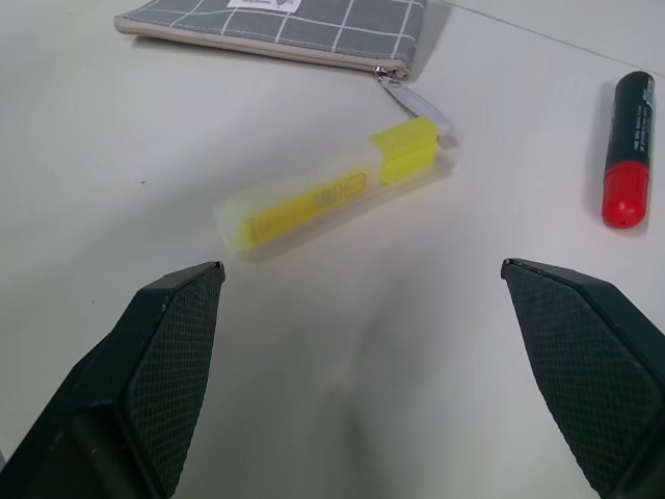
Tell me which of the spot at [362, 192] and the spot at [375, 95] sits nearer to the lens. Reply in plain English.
Going with the spot at [362, 192].
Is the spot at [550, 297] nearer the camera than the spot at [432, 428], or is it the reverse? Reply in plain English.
The spot at [550, 297] is closest.
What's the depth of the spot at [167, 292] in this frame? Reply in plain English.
It's about 2.9 inches away.
